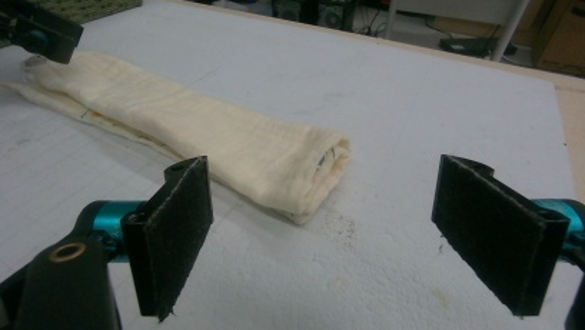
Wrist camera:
[request] How far does the camera sit from the spot at pixel (419, 50), in centimetres?
[reply] 39.9
[request] Range to the spot at pixel (226, 152), in centimetres?
[reply] 20.6
[request] What's the 3D distance the spot at pixel (548, 300) to the spot at pixel (464, 212), in centimetres?
[reply] 12.3
[request] Determine the distance from the spot at pixel (261, 76) to the spot at pixel (226, 152). [centimetres]
[reply] 15.1
[request] What distance is the spot at pixel (261, 76) from the camera at, in centimetres?
[reply] 33.0
